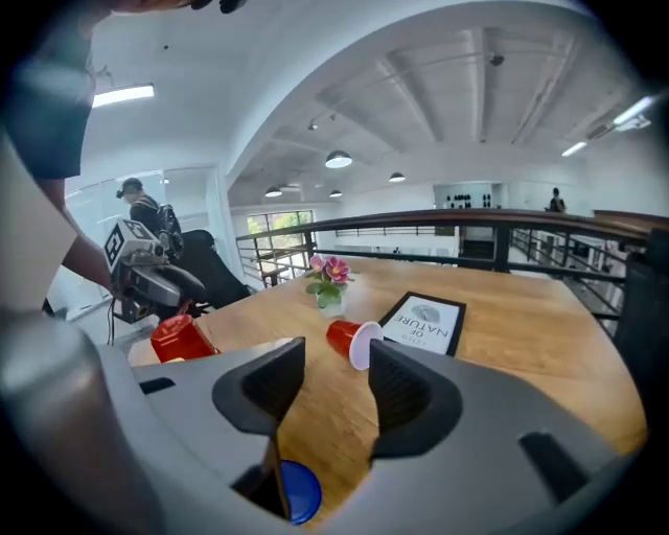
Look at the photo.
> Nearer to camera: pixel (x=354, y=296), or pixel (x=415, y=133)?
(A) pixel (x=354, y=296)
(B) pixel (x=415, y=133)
(A) pixel (x=354, y=296)
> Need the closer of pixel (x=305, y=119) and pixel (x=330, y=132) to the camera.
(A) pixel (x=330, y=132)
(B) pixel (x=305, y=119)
(B) pixel (x=305, y=119)
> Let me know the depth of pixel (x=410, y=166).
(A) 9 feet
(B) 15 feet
(B) 15 feet
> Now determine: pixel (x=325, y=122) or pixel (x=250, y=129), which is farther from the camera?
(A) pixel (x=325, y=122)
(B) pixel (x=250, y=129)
(A) pixel (x=325, y=122)
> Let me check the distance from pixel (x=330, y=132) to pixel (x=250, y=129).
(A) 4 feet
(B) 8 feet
(B) 8 feet
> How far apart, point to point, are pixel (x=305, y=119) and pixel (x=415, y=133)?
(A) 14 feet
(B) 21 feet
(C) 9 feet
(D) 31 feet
(C) 9 feet
